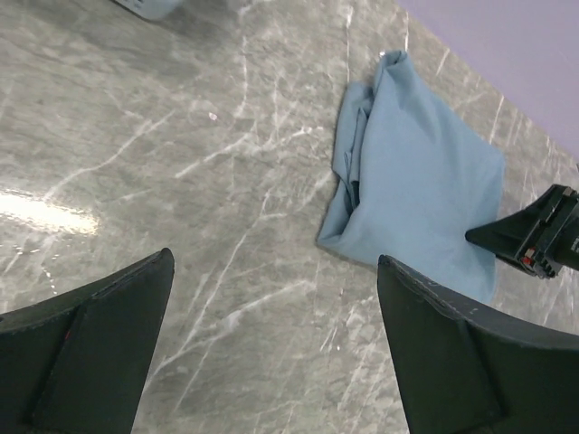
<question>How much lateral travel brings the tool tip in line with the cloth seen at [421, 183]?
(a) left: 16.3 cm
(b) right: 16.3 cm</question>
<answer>b</answer>
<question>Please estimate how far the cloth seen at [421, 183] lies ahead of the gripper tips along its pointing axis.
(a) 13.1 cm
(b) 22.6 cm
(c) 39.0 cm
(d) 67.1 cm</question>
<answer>b</answer>
